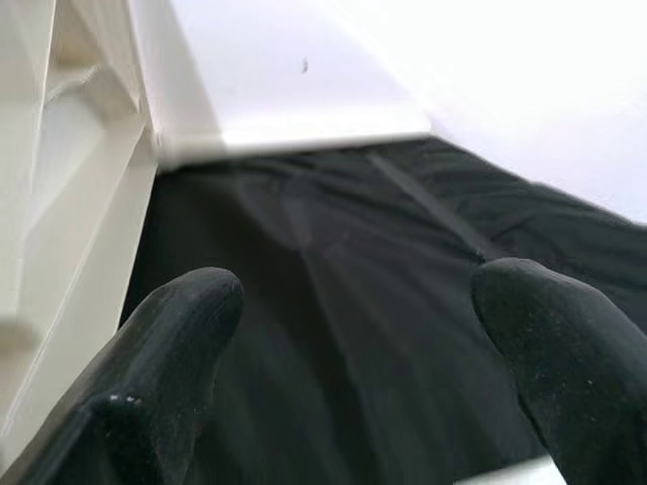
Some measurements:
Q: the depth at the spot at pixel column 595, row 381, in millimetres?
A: 64 millimetres
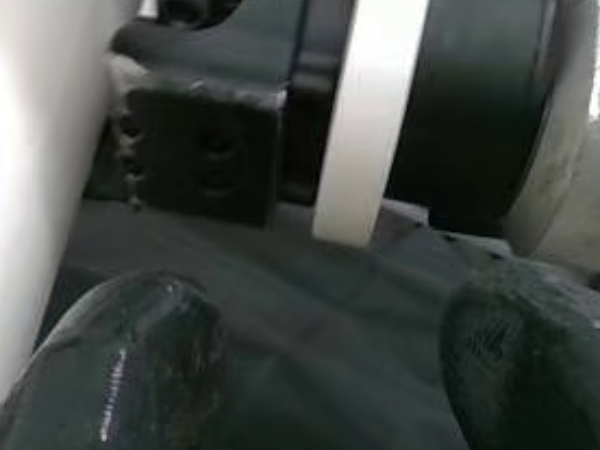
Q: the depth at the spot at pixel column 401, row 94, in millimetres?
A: 126 millimetres
